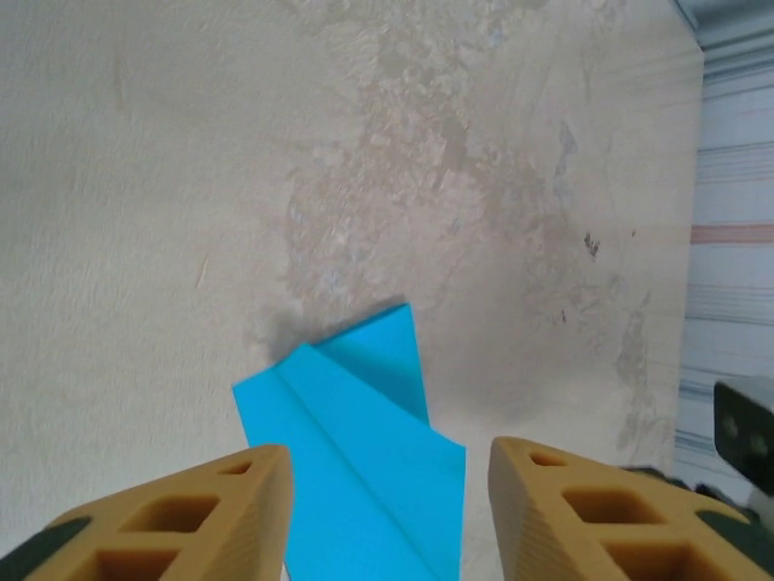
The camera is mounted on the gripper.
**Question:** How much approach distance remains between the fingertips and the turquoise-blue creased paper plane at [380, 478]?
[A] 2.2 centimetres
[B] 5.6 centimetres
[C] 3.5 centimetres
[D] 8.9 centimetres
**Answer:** D

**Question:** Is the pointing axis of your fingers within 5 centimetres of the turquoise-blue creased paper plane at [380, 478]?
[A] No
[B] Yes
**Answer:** A

